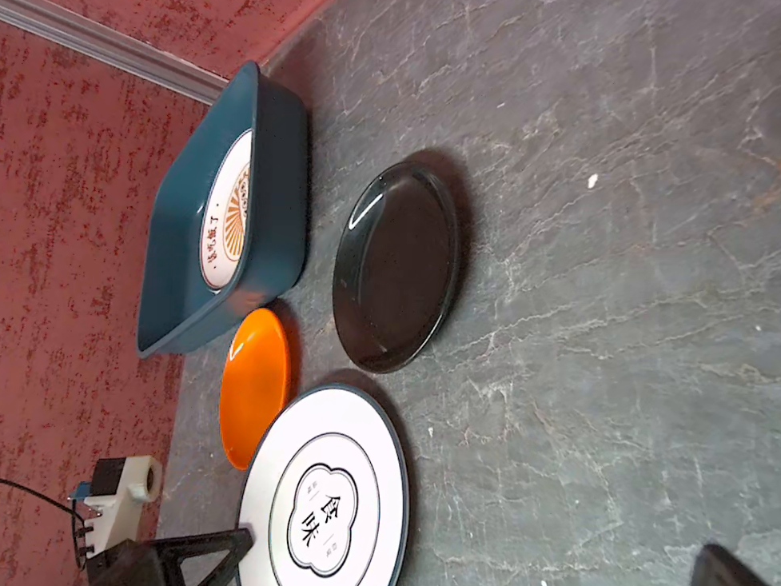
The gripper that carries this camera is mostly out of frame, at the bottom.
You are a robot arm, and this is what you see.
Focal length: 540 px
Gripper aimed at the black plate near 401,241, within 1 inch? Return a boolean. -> false
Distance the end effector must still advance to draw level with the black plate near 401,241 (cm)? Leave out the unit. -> 33
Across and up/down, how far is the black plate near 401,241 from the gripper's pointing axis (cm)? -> left 1 and down 8
